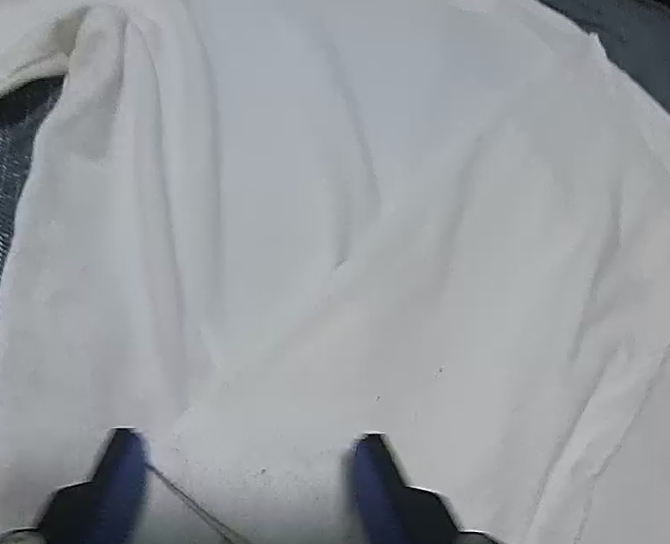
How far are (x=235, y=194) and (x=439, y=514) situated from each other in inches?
4.23

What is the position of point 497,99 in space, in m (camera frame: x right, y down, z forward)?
(0.086, -0.088, 0.255)

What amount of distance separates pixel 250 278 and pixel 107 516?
0.250 feet

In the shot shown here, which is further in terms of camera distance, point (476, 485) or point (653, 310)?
point (653, 310)

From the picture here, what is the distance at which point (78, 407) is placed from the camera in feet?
0.35

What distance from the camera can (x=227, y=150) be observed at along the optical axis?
16.5 centimetres

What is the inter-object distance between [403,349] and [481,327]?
3.1cm

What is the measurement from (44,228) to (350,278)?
0.09 metres

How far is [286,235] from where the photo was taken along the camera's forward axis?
155mm

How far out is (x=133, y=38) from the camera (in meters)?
0.17

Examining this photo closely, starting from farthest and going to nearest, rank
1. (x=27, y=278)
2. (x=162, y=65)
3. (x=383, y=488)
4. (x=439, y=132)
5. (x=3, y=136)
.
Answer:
(x=439, y=132) → (x=162, y=65) → (x=3, y=136) → (x=27, y=278) → (x=383, y=488)

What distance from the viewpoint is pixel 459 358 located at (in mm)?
154

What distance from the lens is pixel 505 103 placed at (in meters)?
0.26

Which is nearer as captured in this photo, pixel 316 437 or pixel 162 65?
pixel 316 437

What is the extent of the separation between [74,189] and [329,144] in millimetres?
89

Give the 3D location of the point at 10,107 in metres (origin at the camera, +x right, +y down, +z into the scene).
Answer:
(-0.106, -0.058, 0.149)

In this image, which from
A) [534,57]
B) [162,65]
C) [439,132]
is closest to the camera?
[162,65]

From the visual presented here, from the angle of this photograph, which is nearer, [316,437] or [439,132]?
[316,437]

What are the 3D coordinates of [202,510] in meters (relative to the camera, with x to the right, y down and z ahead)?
(-0.028, 0.053, 0.107)

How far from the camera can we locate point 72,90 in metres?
0.14

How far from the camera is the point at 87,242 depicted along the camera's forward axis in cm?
12.8

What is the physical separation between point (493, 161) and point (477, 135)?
0.02m

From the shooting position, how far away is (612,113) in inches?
12.53
